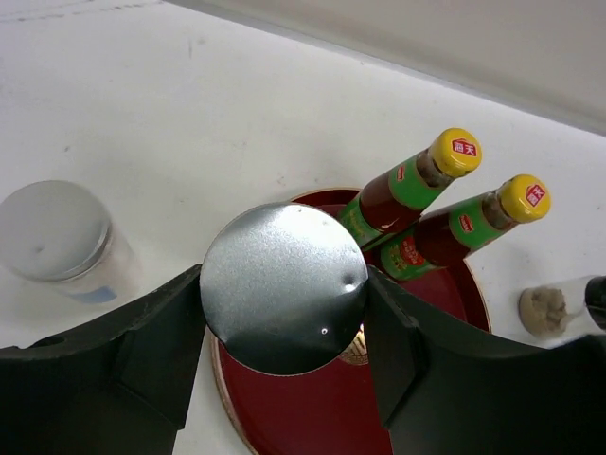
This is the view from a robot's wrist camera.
greater camera distance (point column 492, row 169, point column 533, row 188) - Point column 492, row 169.
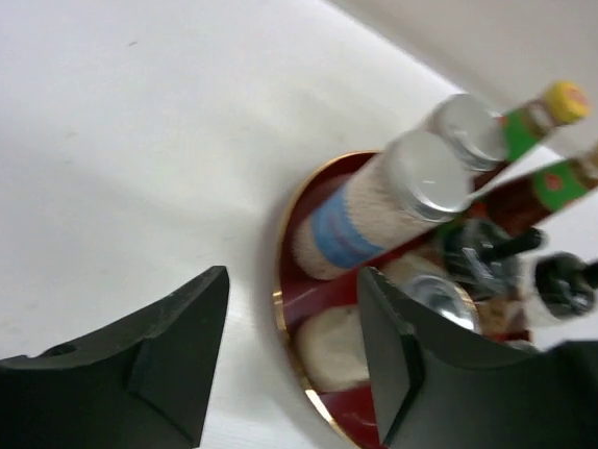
greater camera distance (point column 338, row 232, point column 165, row 405) - Point column 338, row 232.
